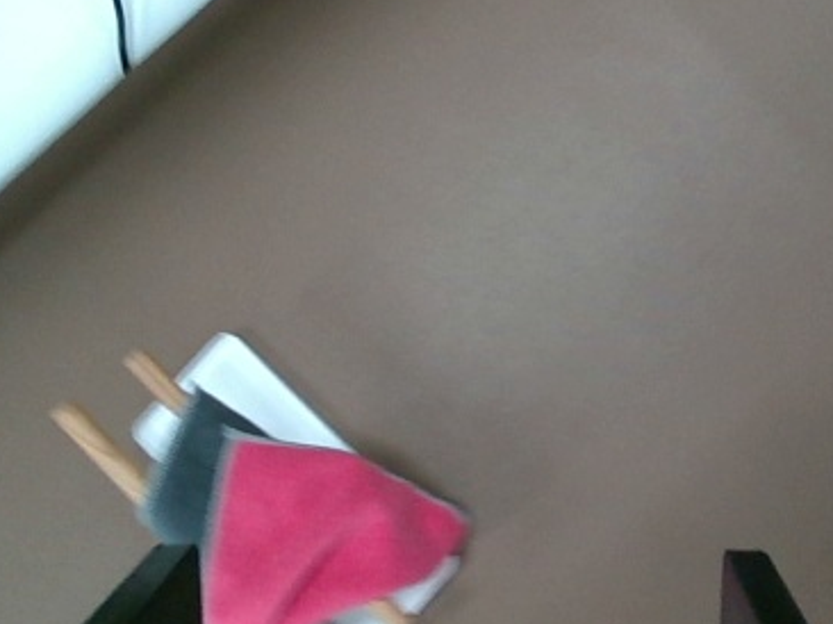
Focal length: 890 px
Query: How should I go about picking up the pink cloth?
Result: Pinch a raised fold of the fabric and lift it slowly so the things beneath it aren't dragged along.
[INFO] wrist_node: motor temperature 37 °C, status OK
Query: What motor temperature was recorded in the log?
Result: 37 °C
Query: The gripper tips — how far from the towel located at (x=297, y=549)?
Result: Estimated at 0.394 m.
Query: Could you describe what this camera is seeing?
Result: The camera looks down at a plain brownish surface with a pink cloth and a dark grey-green cloth draped over a white, tray-like object and some wooden sticks. A bright white area with a thin dark cord is in the top left corner, and dark gripper fingertips show at the bottom edge.
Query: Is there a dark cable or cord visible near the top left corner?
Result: Yes, a thin dark cord runs across the white area in the top left corner.
